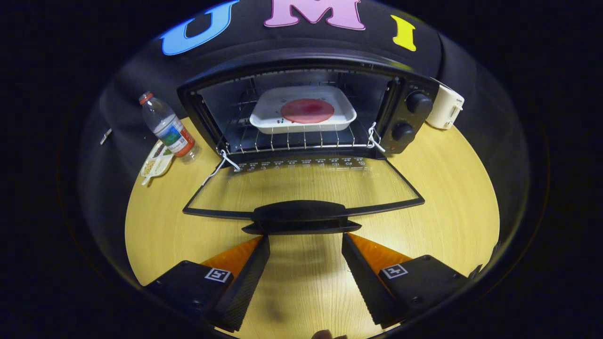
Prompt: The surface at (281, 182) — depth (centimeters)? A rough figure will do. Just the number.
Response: 24

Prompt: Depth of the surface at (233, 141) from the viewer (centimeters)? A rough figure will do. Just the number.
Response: 24

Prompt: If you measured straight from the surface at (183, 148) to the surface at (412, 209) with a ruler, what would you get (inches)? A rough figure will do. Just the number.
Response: 18

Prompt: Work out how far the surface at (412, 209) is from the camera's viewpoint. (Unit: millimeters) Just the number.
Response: 191

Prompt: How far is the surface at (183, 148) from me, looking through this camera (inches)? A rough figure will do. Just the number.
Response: 10

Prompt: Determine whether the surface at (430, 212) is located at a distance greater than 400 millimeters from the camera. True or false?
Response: false

